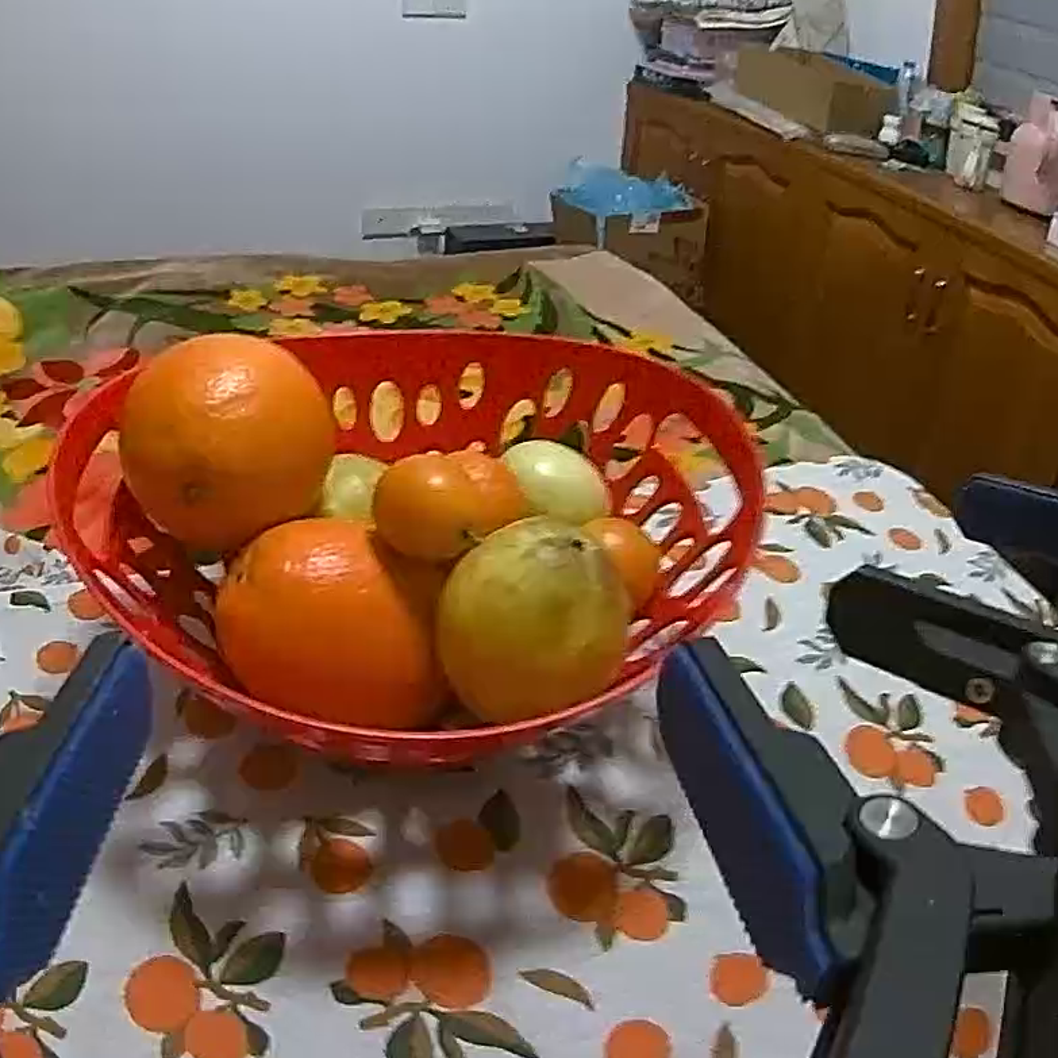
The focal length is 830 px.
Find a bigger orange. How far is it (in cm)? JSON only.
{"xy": [224, 438], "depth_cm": 26.8}
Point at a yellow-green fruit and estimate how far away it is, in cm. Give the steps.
Pixel: (533, 615)
Edge pixels: (441, 656), (621, 581)
Apparent span = √((621 - 441)² + (656 - 581)²) = 195 px
True span ≈ 5.7 cm
Depth = focal length × true span / apparent span = 830 × 5.7 / 195 = 24.3 cm
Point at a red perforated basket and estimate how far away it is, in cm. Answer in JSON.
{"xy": [404, 389], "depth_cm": 39.3}
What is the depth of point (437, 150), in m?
2.165
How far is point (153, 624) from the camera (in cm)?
26.6
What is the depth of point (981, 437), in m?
1.228
